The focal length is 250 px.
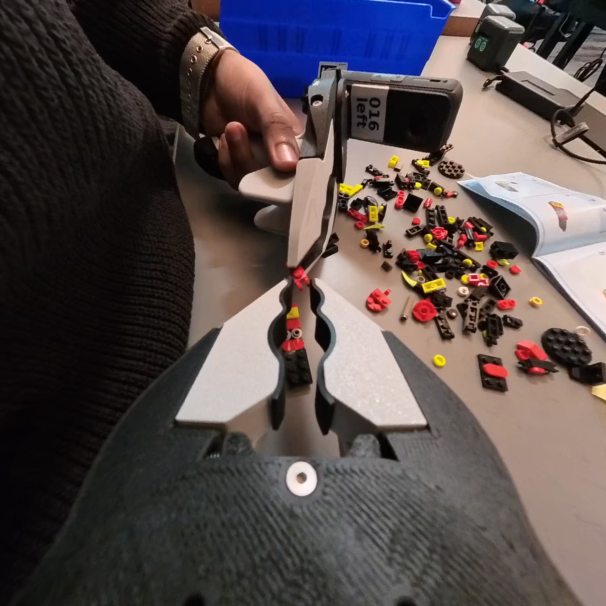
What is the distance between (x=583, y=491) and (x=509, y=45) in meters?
0.700

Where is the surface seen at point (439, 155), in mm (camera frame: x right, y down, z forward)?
(172, -186, 319)

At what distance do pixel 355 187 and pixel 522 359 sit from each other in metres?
0.219

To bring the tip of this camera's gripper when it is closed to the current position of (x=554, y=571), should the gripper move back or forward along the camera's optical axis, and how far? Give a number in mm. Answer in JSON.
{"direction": "back", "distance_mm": 110}

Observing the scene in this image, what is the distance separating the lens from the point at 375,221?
25.2 centimetres

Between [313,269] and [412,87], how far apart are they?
14.9cm

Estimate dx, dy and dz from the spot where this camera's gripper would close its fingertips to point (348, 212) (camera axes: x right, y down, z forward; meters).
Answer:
(0.046, -0.078, 0.107)

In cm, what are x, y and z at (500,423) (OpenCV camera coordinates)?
(13.1, 8.0, 16.9)

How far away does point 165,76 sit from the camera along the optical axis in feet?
0.726

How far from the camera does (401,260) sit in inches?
9.08

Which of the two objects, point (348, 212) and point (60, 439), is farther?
point (348, 212)

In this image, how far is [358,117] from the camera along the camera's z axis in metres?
0.215

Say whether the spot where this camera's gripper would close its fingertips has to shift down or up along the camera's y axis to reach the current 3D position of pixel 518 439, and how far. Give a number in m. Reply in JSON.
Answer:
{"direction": "down", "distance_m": 0.103}

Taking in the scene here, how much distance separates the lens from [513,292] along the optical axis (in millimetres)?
226

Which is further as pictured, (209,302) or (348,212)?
(348,212)

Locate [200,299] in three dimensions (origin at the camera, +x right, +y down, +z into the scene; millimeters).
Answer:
(-80, -3, 198)

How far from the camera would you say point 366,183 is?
0.940 ft

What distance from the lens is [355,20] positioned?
30.7cm

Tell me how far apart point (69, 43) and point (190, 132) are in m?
0.154

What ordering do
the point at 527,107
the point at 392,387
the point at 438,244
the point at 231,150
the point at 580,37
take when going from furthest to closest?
the point at 580,37
the point at 527,107
the point at 438,244
the point at 231,150
the point at 392,387

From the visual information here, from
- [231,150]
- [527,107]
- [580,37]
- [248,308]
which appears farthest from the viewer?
[580,37]

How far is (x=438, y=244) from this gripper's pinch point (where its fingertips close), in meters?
0.164

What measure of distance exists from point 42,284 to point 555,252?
393 millimetres

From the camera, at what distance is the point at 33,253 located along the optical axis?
10.6cm

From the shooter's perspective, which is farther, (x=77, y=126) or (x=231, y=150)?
(x=231, y=150)

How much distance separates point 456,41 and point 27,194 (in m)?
0.877

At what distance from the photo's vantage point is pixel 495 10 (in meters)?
0.519
